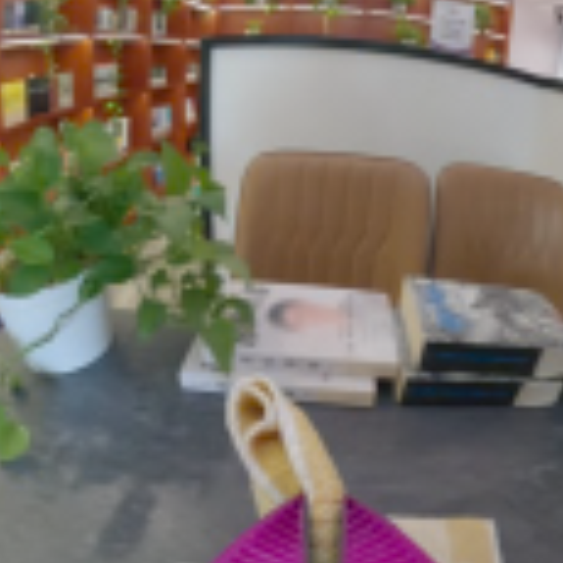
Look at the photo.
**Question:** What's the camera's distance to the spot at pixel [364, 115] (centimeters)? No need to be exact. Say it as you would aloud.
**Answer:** One hundred thirty-five centimetres.

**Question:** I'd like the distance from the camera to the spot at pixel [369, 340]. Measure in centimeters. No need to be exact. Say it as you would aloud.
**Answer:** Forty-seven centimetres.

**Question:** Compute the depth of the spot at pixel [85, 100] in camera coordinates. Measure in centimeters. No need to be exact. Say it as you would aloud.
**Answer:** Two hundred eleven centimetres.

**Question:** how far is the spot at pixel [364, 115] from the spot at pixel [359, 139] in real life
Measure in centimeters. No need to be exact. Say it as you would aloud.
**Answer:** Nine centimetres.

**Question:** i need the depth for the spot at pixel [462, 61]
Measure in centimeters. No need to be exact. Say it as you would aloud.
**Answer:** One hundred twenty-one centimetres.

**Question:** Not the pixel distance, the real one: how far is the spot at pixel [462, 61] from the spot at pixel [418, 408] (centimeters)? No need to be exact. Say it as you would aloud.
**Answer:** One hundred twenty-six centimetres.

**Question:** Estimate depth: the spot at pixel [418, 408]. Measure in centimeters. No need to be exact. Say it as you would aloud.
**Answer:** Forty-four centimetres.

